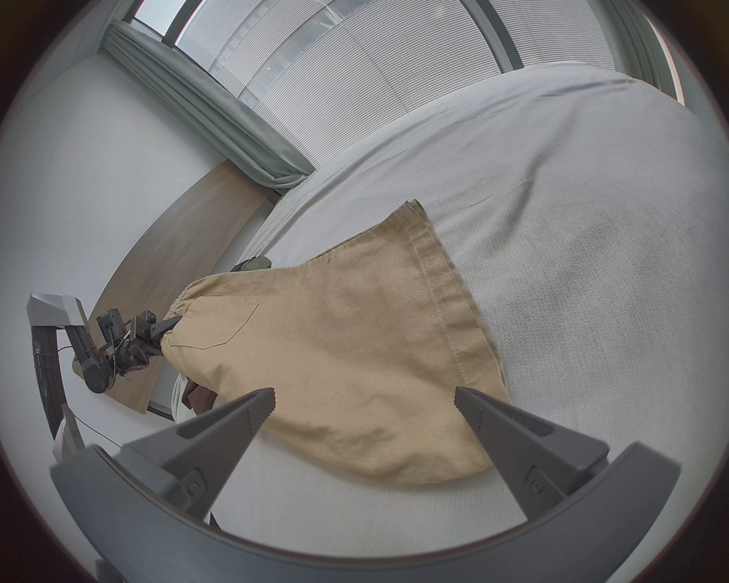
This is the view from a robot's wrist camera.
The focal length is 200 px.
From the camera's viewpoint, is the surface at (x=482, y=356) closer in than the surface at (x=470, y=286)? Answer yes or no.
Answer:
yes
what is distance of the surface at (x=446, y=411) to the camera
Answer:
~4 inches
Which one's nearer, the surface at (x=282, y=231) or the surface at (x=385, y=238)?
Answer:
the surface at (x=385, y=238)
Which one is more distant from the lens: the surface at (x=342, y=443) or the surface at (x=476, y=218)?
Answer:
the surface at (x=476, y=218)
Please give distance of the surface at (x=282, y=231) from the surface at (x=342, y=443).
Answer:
~24 inches
